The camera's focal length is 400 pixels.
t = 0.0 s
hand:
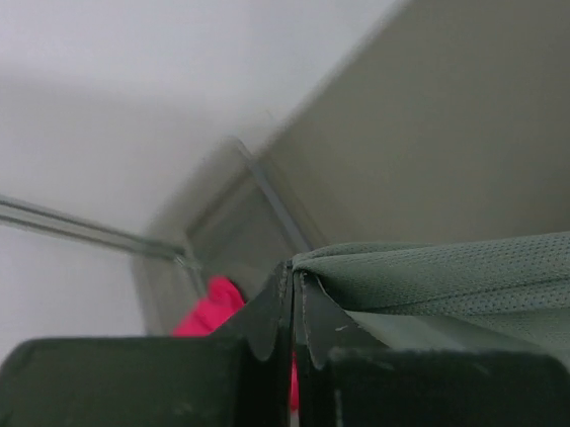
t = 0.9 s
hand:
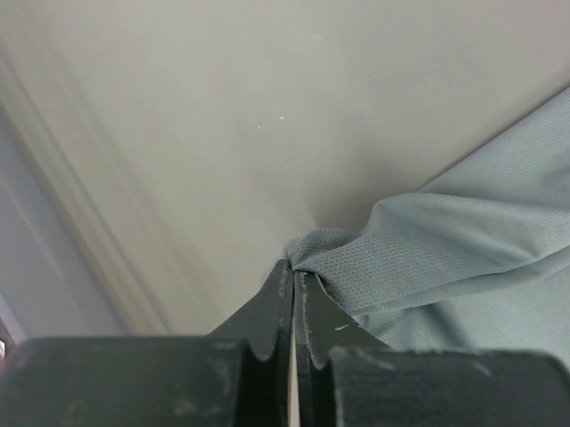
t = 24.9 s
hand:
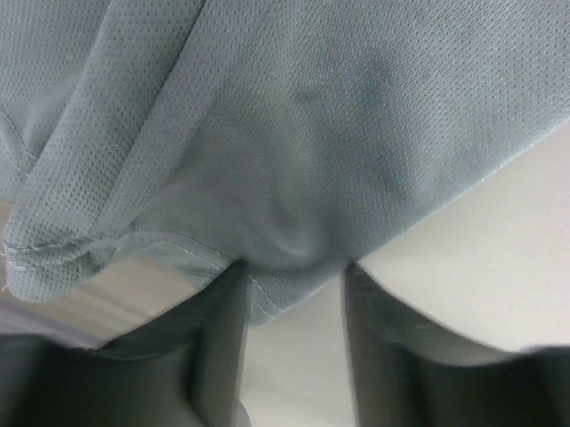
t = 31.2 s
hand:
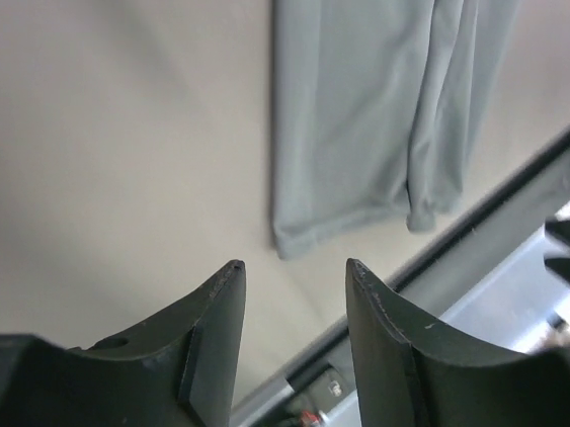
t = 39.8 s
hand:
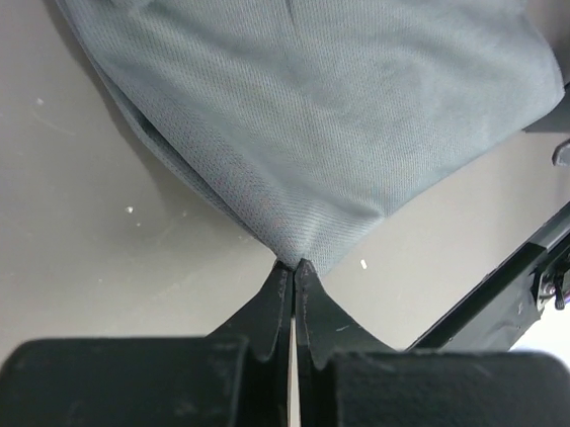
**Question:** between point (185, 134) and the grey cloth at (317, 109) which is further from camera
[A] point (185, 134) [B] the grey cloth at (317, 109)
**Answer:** [B] the grey cloth at (317, 109)

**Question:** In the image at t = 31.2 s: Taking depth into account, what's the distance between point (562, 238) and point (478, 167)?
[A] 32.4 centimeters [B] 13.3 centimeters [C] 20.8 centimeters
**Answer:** [B] 13.3 centimeters

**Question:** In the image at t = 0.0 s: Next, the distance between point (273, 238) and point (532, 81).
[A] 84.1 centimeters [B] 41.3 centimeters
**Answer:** [B] 41.3 centimeters

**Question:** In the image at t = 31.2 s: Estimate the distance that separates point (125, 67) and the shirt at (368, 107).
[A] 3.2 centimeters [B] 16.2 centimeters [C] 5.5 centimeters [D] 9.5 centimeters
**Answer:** [B] 16.2 centimeters

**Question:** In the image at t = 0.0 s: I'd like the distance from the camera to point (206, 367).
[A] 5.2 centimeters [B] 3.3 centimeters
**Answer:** [B] 3.3 centimeters

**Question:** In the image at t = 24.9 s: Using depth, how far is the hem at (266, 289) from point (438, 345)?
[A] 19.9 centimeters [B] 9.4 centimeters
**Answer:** [B] 9.4 centimeters

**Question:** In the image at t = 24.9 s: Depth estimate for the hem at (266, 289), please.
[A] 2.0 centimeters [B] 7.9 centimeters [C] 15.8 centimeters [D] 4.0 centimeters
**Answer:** [C] 15.8 centimeters

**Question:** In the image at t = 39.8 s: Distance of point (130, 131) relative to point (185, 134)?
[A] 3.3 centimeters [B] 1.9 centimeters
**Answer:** [B] 1.9 centimeters

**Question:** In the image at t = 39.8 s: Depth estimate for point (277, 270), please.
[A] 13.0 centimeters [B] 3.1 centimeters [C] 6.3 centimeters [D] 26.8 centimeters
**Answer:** [A] 13.0 centimeters

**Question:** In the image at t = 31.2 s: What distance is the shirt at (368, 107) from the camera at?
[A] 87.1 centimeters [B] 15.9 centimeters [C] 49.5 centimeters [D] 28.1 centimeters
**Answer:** [D] 28.1 centimeters

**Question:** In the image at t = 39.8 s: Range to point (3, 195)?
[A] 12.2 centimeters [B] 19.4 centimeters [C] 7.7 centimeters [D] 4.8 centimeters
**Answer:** [A] 12.2 centimeters

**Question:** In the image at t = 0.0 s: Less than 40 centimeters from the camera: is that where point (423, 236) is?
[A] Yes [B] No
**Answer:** [B] No

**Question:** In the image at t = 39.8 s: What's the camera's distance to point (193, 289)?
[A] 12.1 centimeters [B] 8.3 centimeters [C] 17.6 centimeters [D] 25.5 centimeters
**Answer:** [C] 17.6 centimeters

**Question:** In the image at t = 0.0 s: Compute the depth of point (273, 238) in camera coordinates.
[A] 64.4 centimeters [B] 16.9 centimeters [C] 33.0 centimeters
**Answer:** [A] 64.4 centimeters

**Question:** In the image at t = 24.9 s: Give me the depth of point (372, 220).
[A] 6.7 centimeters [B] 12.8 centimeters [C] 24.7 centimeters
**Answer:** [B] 12.8 centimeters

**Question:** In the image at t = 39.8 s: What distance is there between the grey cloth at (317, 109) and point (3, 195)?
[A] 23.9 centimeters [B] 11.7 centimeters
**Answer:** [B] 11.7 centimeters

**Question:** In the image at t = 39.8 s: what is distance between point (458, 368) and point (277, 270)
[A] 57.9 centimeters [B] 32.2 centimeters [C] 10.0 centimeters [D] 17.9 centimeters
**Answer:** [C] 10.0 centimeters

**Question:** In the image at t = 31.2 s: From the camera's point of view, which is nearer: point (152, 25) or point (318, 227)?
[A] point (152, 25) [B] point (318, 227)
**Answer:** [A] point (152, 25)

